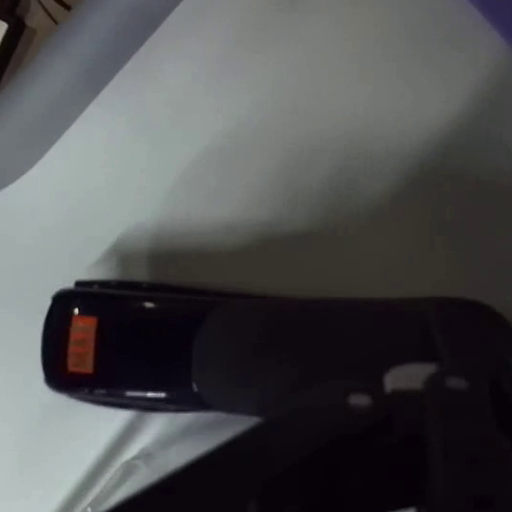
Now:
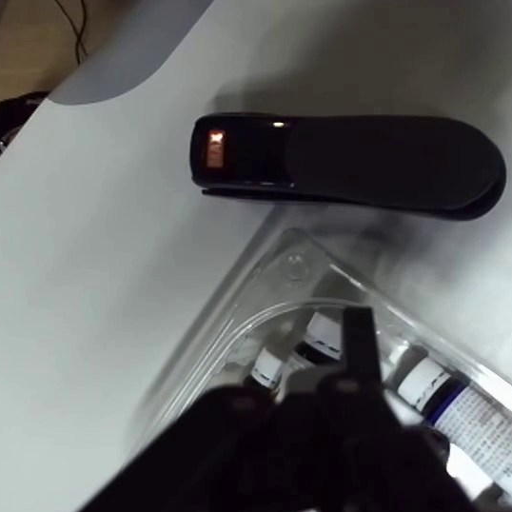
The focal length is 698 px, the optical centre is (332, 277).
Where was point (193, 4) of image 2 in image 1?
[82, 85]
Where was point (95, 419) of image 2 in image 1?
out of view
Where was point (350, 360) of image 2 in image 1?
on the gripper
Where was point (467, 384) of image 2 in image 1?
out of view
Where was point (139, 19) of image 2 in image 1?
[10, 101]
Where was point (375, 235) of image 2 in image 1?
hidden
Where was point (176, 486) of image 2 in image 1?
on the gripper
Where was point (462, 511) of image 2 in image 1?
on the gripper
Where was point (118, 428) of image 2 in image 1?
out of view
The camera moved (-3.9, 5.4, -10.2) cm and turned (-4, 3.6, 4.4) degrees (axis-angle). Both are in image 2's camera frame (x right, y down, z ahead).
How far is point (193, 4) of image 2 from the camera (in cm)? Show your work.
Same point in image 1: (82, 85)
Lens distortion: small
Without the rotation = (82, 85) rotated by (4, -3.6, -4.4) degrees = (9, 48)
Parallax in x = 9 − 193 = -184 px
Pixels from centre = 9 − 332 = -323 px
Depth = (focal length × move right − pixels from centre × move ahead) ÷ parallax = (698 × (-3.9) − (-323) × (-10.2)) ÷ (-184) = (-2722.2 − 3294.6) ÷ (-184) = -6016.8 ÷ (-184) = 32.7 cm
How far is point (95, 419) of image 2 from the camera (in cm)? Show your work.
Same point in image 1: out of view, so can't triangulate
Depth ≈ 34.5 cm
